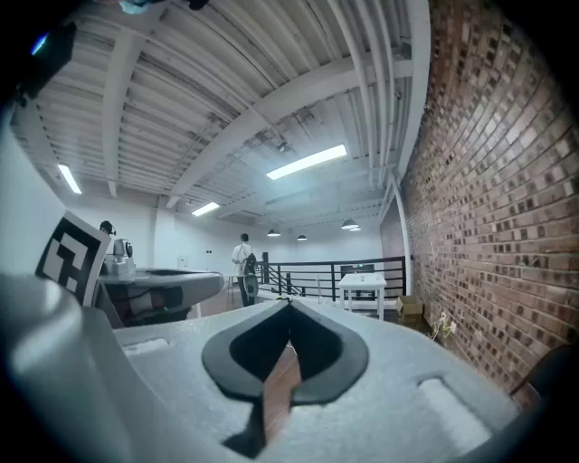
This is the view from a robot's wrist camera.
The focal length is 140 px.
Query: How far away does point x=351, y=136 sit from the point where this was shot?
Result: 1890mm
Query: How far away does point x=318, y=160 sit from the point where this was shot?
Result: 1677mm
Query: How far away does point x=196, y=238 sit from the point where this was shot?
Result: 4068mm
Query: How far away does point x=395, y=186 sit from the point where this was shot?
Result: 2105mm
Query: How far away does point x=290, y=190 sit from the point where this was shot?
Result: 3202mm
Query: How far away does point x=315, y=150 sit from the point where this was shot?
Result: 2269mm
